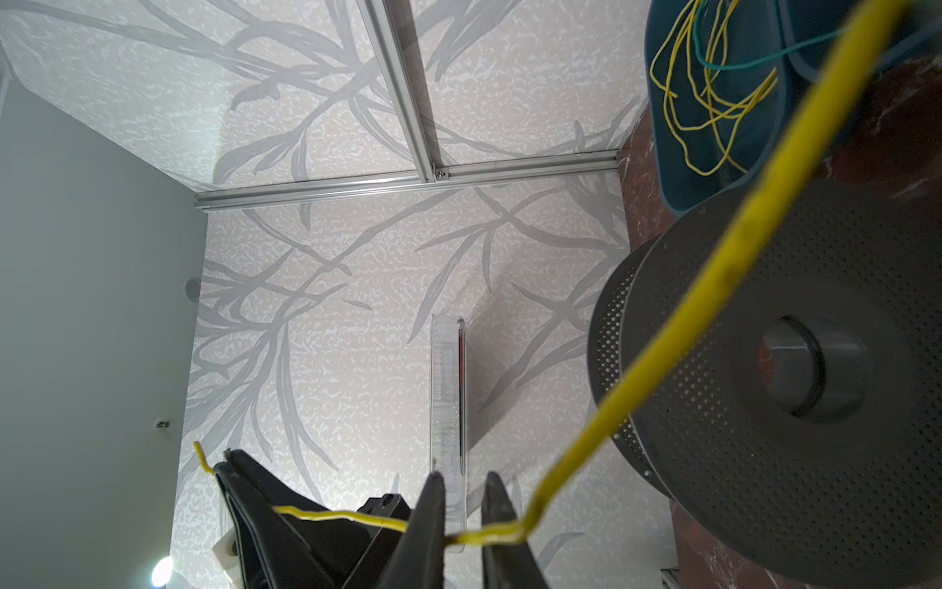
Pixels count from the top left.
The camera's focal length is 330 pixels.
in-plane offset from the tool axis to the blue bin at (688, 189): right: 257 millimetres, up: 23 millimetres
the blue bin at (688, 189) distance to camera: 364 millimetres
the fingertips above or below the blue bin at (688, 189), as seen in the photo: below
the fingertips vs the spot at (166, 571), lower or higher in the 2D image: higher
